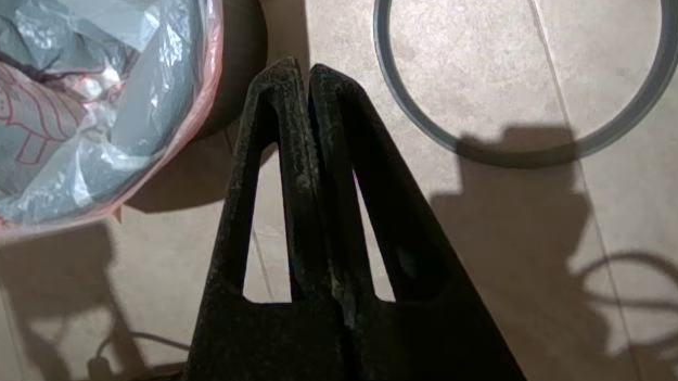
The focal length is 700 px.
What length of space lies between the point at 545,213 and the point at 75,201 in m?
0.413

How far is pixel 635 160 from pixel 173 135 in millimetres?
411

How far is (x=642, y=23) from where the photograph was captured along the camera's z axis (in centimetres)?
61.1

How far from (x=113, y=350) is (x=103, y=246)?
4.39 inches

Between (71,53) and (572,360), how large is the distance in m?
0.524

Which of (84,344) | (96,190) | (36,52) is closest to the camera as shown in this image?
(96,190)

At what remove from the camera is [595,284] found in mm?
657

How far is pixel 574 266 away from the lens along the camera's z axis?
0.657 m

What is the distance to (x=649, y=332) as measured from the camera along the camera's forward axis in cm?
65.6

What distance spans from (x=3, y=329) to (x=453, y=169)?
52.5 centimetres

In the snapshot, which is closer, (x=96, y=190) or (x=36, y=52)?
(x=96, y=190)

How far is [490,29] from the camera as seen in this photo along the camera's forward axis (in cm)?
63.1

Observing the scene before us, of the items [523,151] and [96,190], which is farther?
[523,151]

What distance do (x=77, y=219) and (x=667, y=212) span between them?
488 mm

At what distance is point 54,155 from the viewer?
44.6 centimetres

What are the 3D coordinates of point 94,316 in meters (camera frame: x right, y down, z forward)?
(-0.264, 0.136, 0.743)

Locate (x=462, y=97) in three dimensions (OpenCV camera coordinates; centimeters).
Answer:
(10.9, -8.6, 64.6)

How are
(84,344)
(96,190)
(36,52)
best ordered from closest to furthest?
(96,190)
(36,52)
(84,344)

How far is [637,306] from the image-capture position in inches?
25.74

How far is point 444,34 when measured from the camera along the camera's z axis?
2.092ft

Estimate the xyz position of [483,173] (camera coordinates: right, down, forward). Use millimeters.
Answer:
(127, -17, 655)

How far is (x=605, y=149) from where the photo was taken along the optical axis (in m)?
0.635

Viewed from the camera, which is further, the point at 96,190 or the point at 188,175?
the point at 188,175
